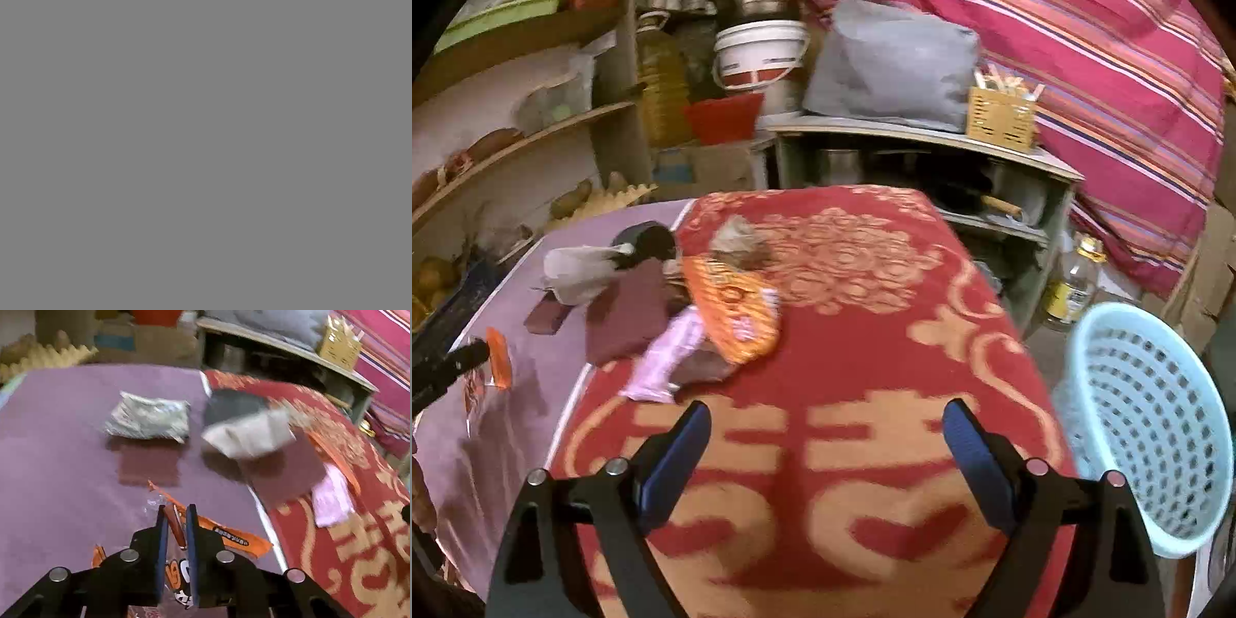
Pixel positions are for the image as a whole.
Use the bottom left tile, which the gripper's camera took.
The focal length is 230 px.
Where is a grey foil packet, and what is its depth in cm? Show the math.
Pixel: (149, 419)
Opposite edges: (110, 412), (188, 424)
Span in pixels = √((188 - 110)² + (424 - 412)²) = 79 px
Physical span ≈ 9.0 cm
Depth = focal length · physical span / span in pixels = 230 · 9.0 / 79 = 26.2 cm
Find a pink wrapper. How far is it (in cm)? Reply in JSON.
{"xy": [330, 496], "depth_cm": 19.9}
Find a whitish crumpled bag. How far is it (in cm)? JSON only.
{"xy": [250, 436], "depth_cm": 17.9}
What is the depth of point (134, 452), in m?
0.223
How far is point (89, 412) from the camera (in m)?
0.285
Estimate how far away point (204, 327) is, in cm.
70.0
